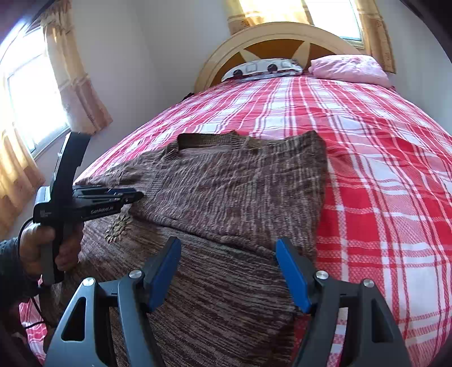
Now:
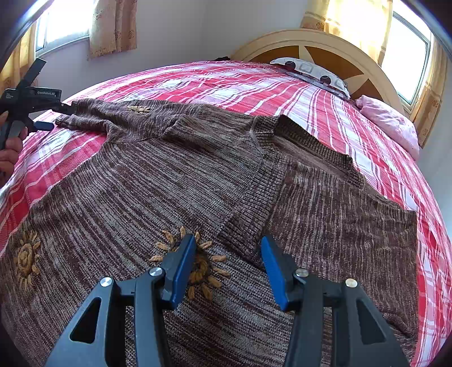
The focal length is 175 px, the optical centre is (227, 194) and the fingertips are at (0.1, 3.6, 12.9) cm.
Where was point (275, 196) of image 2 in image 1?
[160, 186]
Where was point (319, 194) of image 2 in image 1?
[191, 171]
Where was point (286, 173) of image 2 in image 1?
[171, 170]
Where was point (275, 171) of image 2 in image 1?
[164, 172]
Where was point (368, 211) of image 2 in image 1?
[241, 160]
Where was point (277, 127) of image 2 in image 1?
[180, 143]
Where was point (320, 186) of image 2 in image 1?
[195, 166]
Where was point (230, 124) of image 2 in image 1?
[153, 158]
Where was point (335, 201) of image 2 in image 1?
[203, 169]
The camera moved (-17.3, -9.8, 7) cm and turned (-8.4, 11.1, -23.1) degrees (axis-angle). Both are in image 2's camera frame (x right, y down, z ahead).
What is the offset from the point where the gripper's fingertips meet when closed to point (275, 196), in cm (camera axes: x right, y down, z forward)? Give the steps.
Same point in image 1: (160, 186)
Lens distortion: small
With the camera's turn undone = (160, 186) rotated by (8.4, -11.1, 23.1) degrees = (131, 122)
Shift in x = 131 - 275 = -144 px
Pixels from centre = 131 - 227 = -96 px
Depth = (focal length · move right - pixels from centre · move ahead) / shift = (175 · (-17.3) - (-96) · 7) / (-144) = (-3027.5 - (-672)) / (-144) = -2355.5 / (-144) = 16.4 cm
Right of the camera = (x - centre x) · depth / focal length = (275 - 227) · 16.4 / 175 = 4.5 cm
Down from the camera = (y - centre y) · depth / focal length = (196 - 194) · 16.4 / 175 = 0.2 cm
From the fingertips = (right, down, depth) - fingertips = (4.5, 0.2, 16.4) - (0.1, 3.6, 12.9) = (4.4, -3.4, 3.5) cm
Between the fingers? no
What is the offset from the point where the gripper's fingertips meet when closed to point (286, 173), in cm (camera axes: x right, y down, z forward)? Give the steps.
Same point in image 1: (171, 170)
Lens distortion: small
With the camera's turn undone = (171, 170) rotated by (8.4, -11.1, 23.1) degrees = (150, 110)
Shift in x = 150 - 286 = -136 px
Pixels from centre = 150 - 227 = -77 px
Depth = (focal length · move right - pixels from centre · move ahead) / shift = (175 · (-17.3) - (-77) · 7) / (-136) = (-3027.5 - (-539)) / (-136) = -2488.5 / (-136) = 18.3 cm
Right of the camera ≈ 6.4 cm
Down from the camera ≈ -2.4 cm
From the fingertips = (right, down, depth) - fingertips = (6.4, -2.4, 18.3) - (0.1, 3.6, 12.9) = (6.3, -6.0, 5.4) cm
Between the fingers? no
